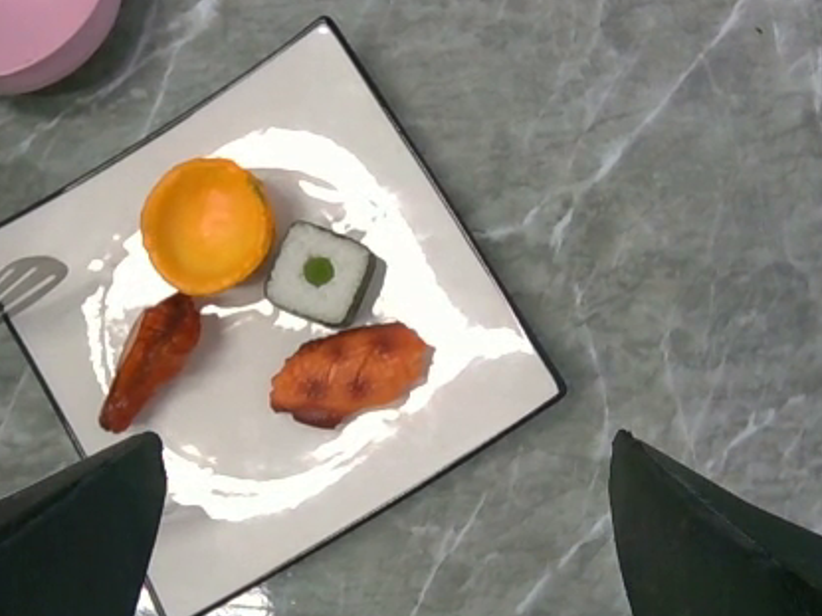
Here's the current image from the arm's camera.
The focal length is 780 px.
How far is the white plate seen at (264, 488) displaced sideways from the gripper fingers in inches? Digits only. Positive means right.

-2.5

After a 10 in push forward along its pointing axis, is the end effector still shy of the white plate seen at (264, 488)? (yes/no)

No.

